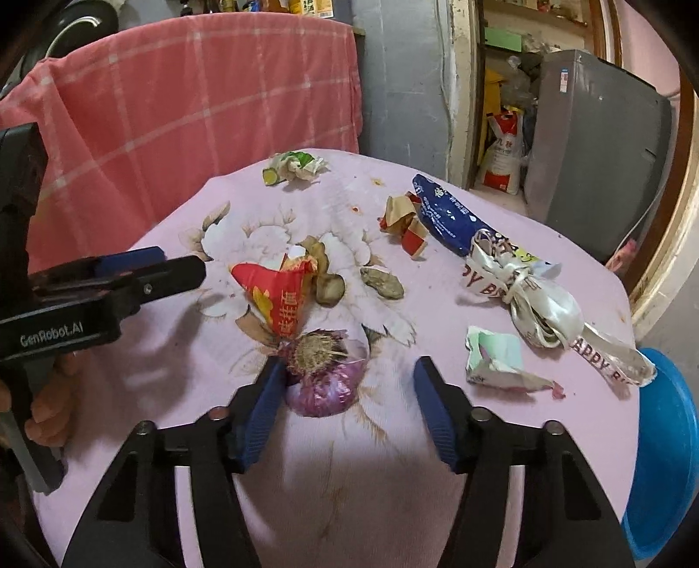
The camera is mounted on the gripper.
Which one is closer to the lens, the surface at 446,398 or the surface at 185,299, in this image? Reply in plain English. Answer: In the depth comparison of the surface at 446,398 and the surface at 185,299, the closer one is the surface at 446,398.
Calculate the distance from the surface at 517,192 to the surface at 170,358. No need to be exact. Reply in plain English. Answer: The surface at 170,358 lies at a distance from the surface at 517,192 of about 163 cm.
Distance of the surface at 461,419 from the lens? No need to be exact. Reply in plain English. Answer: In this image, the depth of the surface at 461,419 is roughly 7 cm.
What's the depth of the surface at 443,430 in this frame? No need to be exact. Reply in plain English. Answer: The distance between the lens and the surface at 443,430 is 8 cm.
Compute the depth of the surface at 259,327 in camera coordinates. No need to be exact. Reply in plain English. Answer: The depth of the surface at 259,327 is 14 cm.
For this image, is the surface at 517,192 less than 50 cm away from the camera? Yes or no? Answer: no
